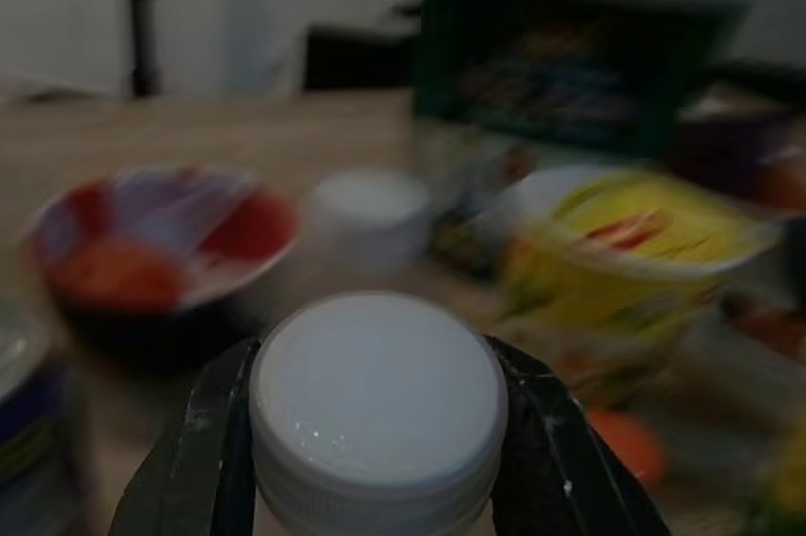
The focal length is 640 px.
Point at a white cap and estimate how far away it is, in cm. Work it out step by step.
Position in the image: (377, 401)
Endpoints: (253, 428), (505, 428)
Size in the image = 505 - 253 = 252 px
Real size ≈ 3.2 cm
Depth = focal length × real size / size in the image = 640 × 3.2 / 252 = 8.1 cm
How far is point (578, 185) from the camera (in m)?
0.297
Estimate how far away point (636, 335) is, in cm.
25.2
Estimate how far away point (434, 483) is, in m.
0.076
